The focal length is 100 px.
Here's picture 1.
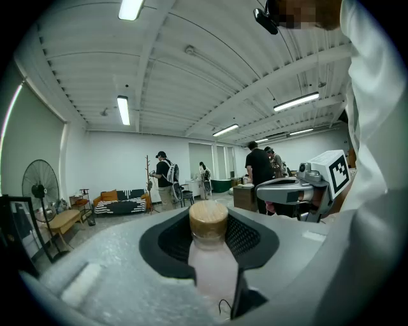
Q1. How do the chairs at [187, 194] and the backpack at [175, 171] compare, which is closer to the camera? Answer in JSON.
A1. {"result": "backpack"}

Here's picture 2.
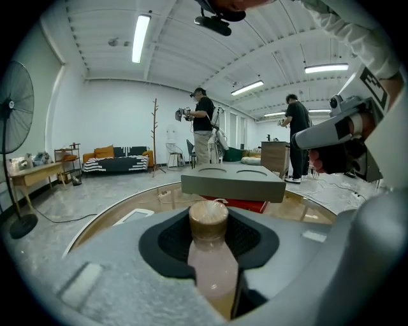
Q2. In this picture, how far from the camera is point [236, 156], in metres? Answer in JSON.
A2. {"result_m": 4.26}

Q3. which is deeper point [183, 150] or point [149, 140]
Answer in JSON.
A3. {"result": "point [183, 150]"}

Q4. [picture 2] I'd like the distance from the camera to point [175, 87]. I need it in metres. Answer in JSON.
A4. {"result_m": 2.66}

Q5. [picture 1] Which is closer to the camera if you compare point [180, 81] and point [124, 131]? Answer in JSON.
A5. {"result": "point [180, 81]"}

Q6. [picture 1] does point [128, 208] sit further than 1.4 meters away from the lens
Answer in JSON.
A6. {"result": true}

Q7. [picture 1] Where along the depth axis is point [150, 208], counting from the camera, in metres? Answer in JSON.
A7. {"result_m": 2.72}

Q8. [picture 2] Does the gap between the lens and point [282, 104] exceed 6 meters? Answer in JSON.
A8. {"result": false}

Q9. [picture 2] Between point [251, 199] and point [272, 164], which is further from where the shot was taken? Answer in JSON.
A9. {"result": "point [272, 164]"}

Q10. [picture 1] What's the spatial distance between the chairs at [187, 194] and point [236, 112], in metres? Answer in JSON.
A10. {"result_m": 3.04}

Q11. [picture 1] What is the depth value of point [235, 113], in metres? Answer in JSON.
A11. {"result_m": 2.81}

